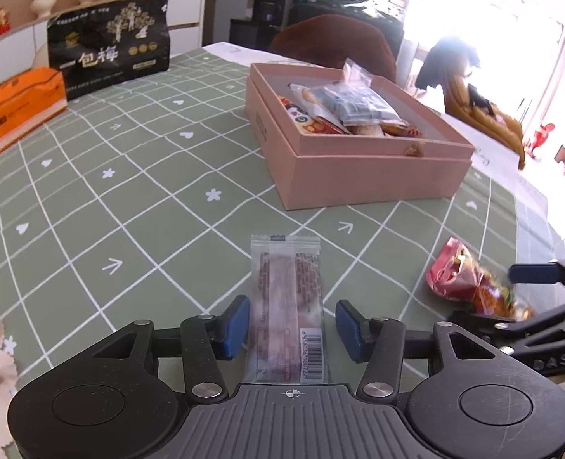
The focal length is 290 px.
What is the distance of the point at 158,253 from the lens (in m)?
0.188

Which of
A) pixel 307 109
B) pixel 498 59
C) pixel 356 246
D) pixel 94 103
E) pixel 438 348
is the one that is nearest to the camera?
pixel 438 348

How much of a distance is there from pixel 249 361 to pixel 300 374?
0.026m

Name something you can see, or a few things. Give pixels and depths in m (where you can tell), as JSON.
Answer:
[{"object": "clear snack packet", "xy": [287, 298]}, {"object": "green checked tablecloth", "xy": [136, 196], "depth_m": 0.223}]

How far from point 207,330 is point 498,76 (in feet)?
16.340

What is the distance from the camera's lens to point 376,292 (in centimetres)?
18.8

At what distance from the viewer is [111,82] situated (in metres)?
0.412

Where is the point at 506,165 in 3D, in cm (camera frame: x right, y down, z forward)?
(39.0, -11.6, 38.8)

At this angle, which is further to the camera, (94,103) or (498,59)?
(498,59)

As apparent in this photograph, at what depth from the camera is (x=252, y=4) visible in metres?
1.955

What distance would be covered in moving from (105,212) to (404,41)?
2.178 meters

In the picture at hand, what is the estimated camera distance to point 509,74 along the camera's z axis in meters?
2.893

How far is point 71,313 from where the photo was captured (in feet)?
0.473

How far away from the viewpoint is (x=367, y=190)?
24.3 cm

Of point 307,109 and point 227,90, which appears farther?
point 227,90

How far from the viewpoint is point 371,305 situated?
0.591 ft

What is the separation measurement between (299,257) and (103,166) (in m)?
0.220

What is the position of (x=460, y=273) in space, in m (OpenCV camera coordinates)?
(0.123, 0.030, 0.172)
